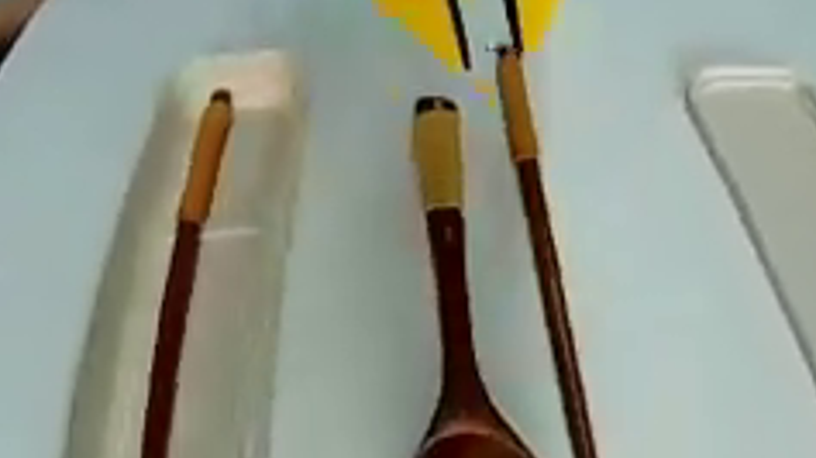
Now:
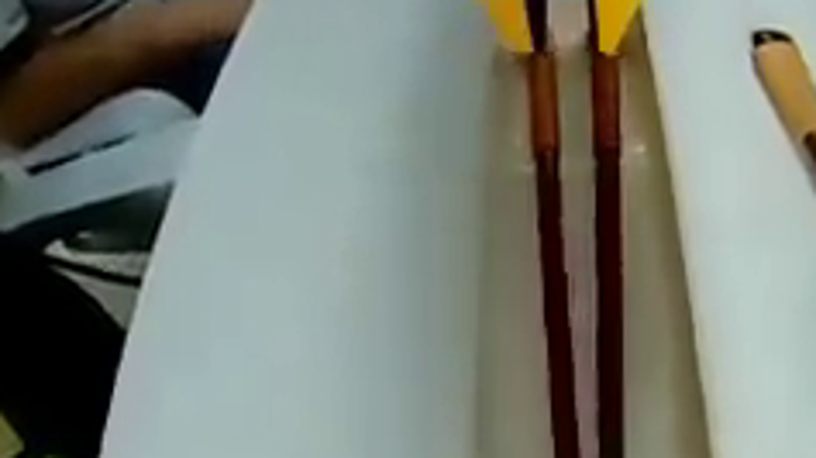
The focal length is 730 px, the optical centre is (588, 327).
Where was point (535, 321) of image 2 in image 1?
[148, 393]
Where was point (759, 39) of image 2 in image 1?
[420, 109]
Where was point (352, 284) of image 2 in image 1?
[23, 343]
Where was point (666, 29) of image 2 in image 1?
[340, 96]
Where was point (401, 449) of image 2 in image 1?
out of view
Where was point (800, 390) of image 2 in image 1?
out of view
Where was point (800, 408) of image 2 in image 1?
out of view
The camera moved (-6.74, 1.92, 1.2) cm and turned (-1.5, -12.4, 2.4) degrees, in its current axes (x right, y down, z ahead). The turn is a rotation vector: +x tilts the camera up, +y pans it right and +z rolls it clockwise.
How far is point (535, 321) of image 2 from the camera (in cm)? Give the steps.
Same point in image 1: (148, 393)
Lens distortion: too large to triangulate
Depth by eye ≈ 18.7 cm
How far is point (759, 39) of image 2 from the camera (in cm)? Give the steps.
Same point in image 1: (420, 109)
Lens distortion: too large to triangulate
Depth by eye ≈ 23.3 cm
